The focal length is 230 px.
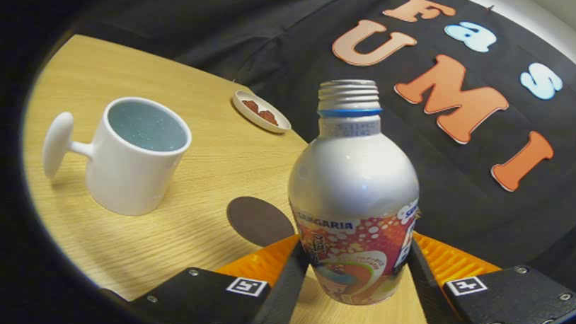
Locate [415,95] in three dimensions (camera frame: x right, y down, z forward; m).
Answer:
(0.410, -0.256, 0.650)

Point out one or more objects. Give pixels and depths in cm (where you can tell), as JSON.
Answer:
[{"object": "wooden table", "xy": [175, 238], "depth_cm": 18.4}, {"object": "dark round coaster", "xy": [259, 220], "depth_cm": 28.5}, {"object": "small white dish", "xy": [260, 112]}, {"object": "white cup", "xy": [136, 153]}, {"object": "silver bottle", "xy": [353, 189], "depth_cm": 8.8}]

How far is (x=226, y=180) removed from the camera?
0.32 m

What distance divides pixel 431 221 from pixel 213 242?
0.67 m

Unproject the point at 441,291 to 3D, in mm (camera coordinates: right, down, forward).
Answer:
(56, 62, 63)

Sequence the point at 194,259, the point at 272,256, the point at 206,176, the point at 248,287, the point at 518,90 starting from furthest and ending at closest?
the point at 518,90
the point at 206,176
the point at 194,259
the point at 272,256
the point at 248,287

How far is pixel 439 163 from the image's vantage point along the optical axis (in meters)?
0.61

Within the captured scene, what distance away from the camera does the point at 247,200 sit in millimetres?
306

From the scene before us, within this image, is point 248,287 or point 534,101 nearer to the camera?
point 248,287

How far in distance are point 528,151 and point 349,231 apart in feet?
2.57

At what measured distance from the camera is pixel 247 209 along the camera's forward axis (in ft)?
0.95

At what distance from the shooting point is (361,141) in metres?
0.10

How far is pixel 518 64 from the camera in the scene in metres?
0.42

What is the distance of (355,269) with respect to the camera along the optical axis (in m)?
0.10

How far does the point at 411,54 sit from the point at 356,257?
83.8cm

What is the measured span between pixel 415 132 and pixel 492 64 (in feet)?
1.38

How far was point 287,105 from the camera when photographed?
91.1cm

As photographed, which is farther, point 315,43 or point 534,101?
point 315,43
